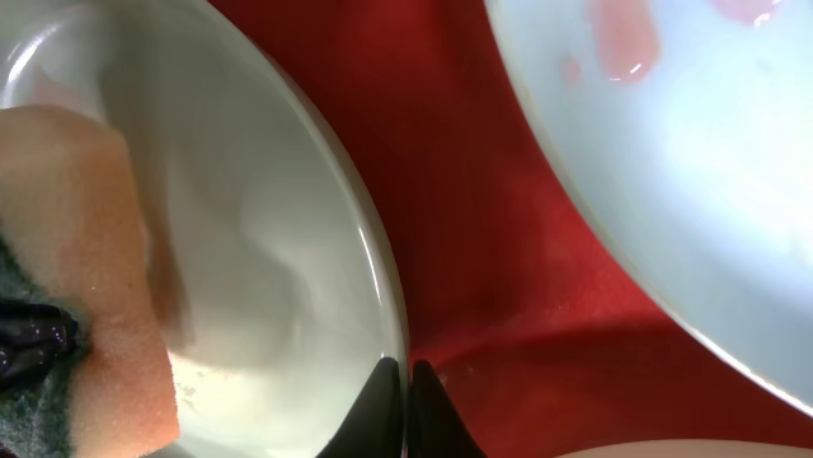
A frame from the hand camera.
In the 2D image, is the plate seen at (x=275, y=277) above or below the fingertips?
above

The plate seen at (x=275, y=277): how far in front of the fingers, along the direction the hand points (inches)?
1.1 in

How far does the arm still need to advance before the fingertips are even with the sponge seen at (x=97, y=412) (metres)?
0.006 m

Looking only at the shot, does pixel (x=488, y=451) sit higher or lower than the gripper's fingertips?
lower

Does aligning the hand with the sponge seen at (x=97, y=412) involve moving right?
no

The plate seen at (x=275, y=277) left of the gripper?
yes

